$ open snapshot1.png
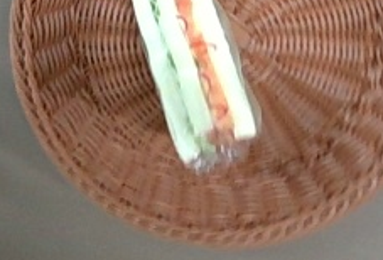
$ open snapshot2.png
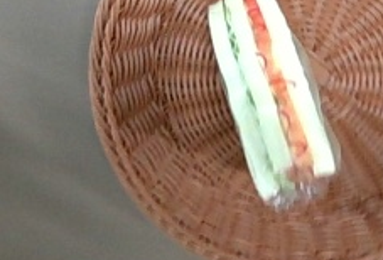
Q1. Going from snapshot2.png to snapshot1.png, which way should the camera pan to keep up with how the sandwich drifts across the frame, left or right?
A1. left

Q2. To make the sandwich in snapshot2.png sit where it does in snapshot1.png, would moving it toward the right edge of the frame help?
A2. no

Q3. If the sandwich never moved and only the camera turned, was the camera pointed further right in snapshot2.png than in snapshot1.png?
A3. no

